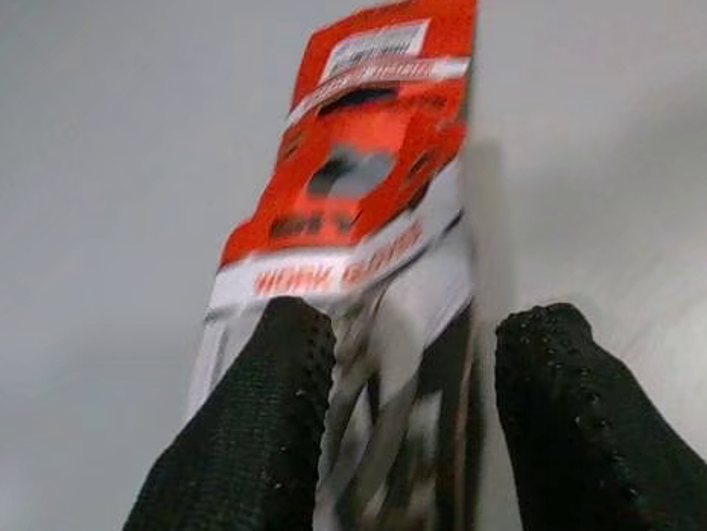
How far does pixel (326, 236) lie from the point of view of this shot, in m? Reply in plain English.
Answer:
Pixel (326, 236) lies at roughly 0.134 metres from the camera.
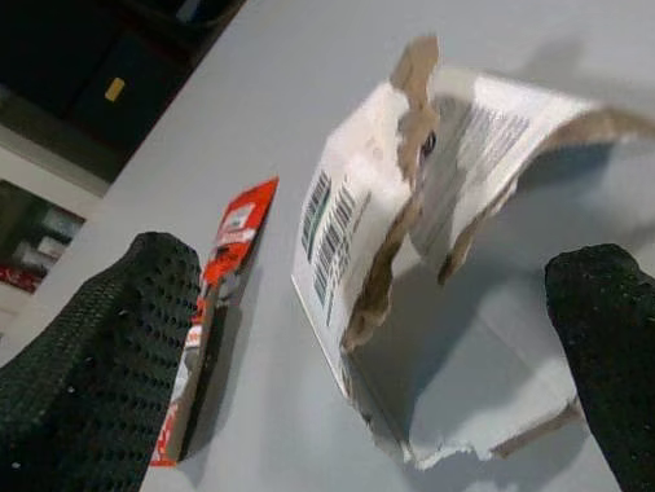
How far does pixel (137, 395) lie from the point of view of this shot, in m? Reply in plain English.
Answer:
Pixel (137, 395) lies at roughly 0.075 metres from the camera.
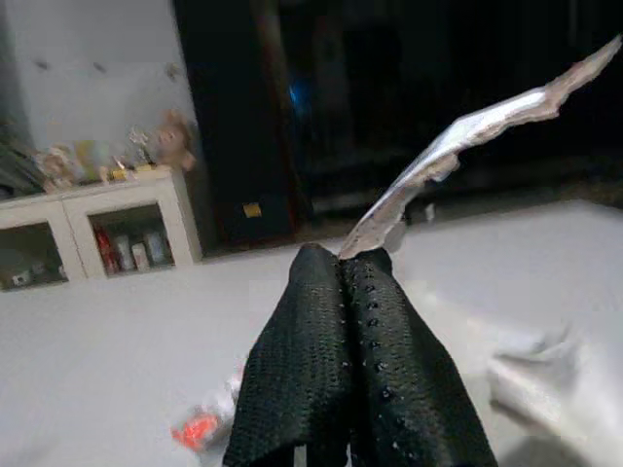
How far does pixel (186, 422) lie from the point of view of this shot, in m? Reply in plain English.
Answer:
Pixel (186, 422) lies at roughly 0.286 metres from the camera.
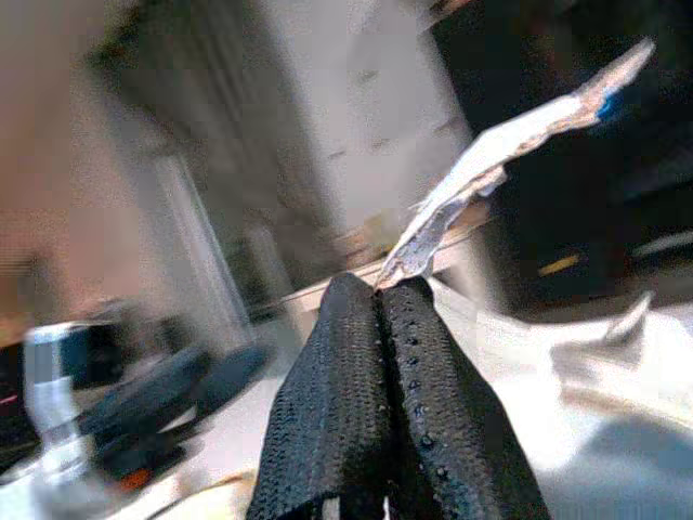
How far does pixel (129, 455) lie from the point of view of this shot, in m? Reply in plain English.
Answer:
Pixel (129, 455) lies at roughly 0.237 metres from the camera.
